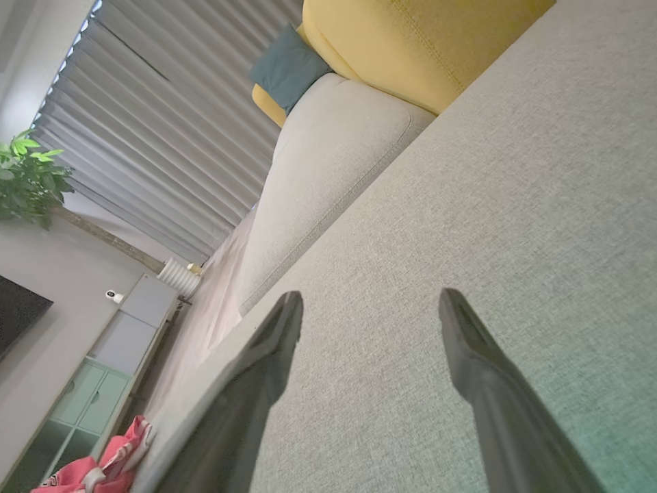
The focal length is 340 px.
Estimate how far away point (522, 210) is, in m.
0.188
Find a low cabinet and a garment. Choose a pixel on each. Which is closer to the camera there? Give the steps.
Low cabinet: at (112, 357), depth ≈ 227.4 cm
Garment: at (98, 470), depth ≈ 41.0 cm
Compare the depths: 41.0 < 227.4
Closer to the camera: garment
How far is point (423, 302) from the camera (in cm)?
20.3
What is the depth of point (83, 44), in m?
2.835
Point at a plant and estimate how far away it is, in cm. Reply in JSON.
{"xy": [17, 181], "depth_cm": 262.4}
